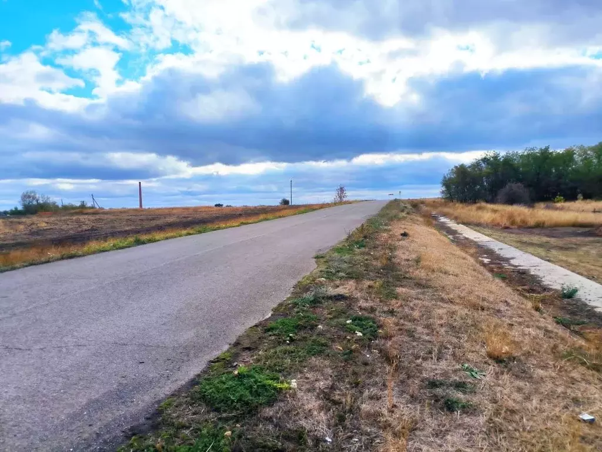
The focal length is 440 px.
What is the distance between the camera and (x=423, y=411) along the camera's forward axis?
11.8ft

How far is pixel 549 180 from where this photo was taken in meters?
69.9

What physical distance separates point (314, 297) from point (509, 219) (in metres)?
33.7

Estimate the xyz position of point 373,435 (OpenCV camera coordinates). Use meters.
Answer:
(0.54, 1.56, 3.24)

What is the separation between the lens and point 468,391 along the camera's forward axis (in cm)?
398

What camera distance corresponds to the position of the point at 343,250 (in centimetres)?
1281

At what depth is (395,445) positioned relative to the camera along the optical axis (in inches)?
121

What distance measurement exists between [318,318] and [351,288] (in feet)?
6.22

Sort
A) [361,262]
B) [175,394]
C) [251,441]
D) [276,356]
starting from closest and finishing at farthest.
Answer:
[251,441] < [175,394] < [276,356] < [361,262]

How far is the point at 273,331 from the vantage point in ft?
18.0

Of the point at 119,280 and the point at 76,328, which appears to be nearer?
the point at 76,328

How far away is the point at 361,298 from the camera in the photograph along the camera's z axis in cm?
722

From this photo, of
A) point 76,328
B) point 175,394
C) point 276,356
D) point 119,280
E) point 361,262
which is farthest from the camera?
point 361,262

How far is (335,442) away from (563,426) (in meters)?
1.84

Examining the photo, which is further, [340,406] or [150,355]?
[150,355]

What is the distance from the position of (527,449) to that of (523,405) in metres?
0.69

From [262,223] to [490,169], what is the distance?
5840cm

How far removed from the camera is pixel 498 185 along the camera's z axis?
72.3m

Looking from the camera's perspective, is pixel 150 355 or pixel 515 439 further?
pixel 150 355

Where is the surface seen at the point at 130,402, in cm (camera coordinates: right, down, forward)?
(-142, 147, 362)

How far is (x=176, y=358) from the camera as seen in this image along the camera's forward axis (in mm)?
4609

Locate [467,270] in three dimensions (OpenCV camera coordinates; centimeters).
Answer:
(420, 112, 1098)

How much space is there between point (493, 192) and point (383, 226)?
193 feet
